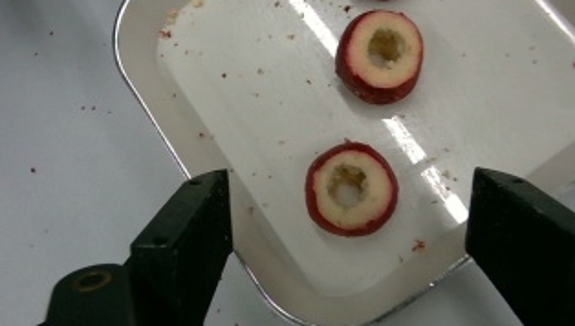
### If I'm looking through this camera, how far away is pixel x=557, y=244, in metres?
0.065 m

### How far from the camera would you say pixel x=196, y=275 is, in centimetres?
7.9 cm

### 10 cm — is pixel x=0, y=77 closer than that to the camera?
nope

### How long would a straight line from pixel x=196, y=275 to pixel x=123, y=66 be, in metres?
0.102 m

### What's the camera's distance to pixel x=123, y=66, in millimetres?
151 mm

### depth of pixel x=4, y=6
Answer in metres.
0.191 m

